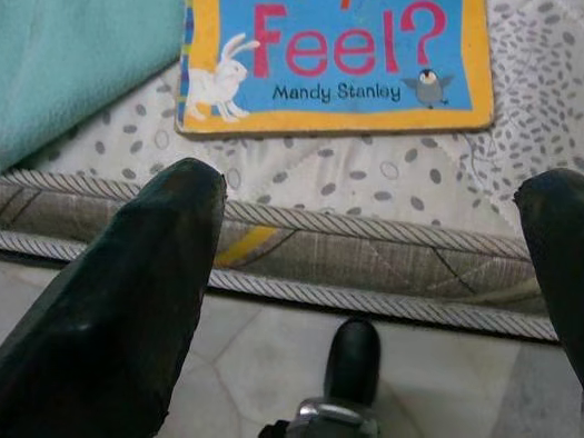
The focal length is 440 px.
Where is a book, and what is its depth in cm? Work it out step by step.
Location: (336, 17)
Opposite edges: (185, 19), (486, 19)
Size in the image = 486 - 185 = 301 px
Actual size: about 18.6 cm
Distance = focal length * actual size / size in the image = 440 * 18.6 / 301 = 27.2 cm
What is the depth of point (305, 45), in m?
0.268
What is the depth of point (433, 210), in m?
0.246
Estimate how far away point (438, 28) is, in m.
0.264
